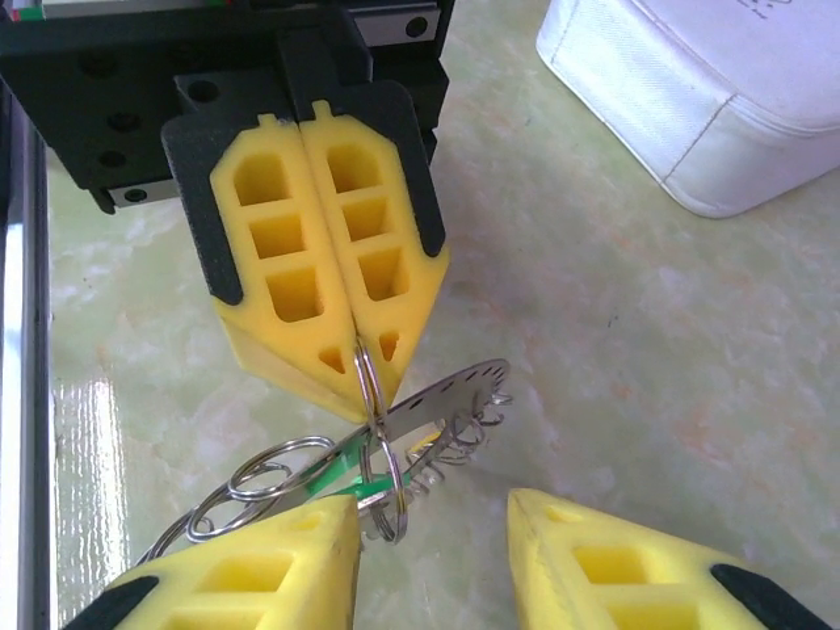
- which direction should the robot hand go, and how much, to face the white zip case at pixel (709, 92) straight on
- right 19.6 centimetres and up 6.6 centimetres
- In the approach direction, what's the distance between the fingertips and the white zip case at pixel (709, 92)?
- 31.3 centimetres
